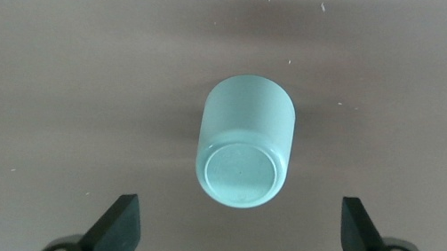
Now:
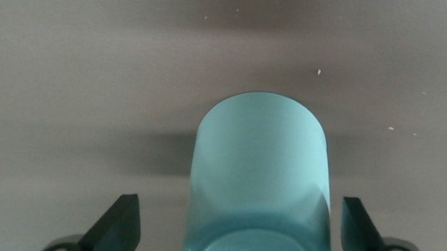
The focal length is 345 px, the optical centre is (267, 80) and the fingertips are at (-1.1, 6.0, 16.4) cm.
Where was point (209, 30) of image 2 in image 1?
[216, 32]
